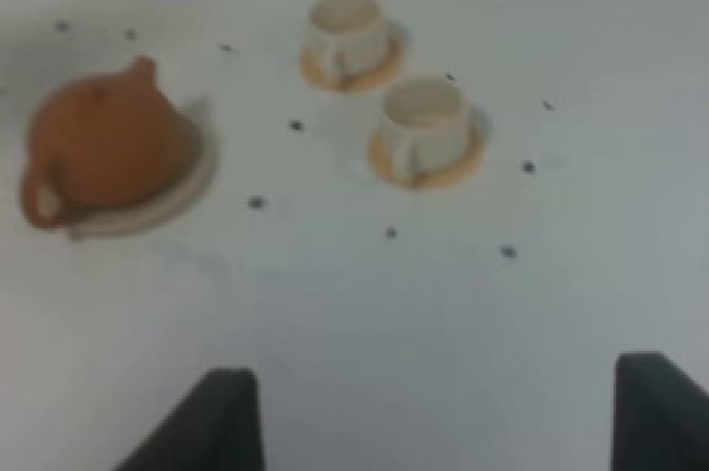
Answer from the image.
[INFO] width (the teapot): 101 millimeters
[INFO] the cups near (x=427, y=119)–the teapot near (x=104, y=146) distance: 197 millimeters
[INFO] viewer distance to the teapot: 521 millimeters
